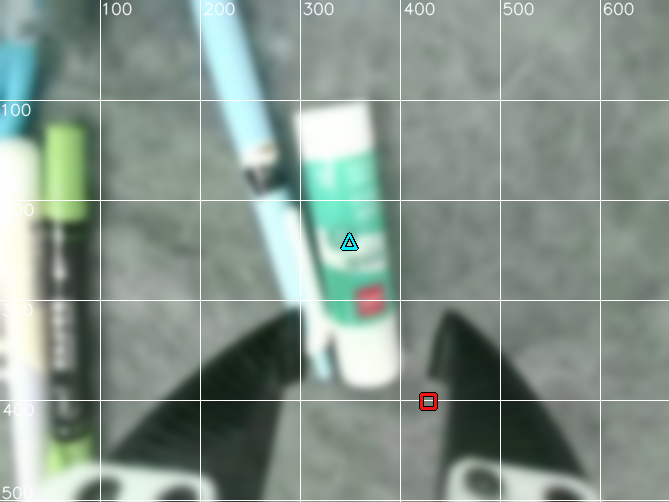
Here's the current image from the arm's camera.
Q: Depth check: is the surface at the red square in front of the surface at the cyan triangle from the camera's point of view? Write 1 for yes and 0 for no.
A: 0
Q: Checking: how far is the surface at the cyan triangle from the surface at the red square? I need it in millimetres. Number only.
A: 67
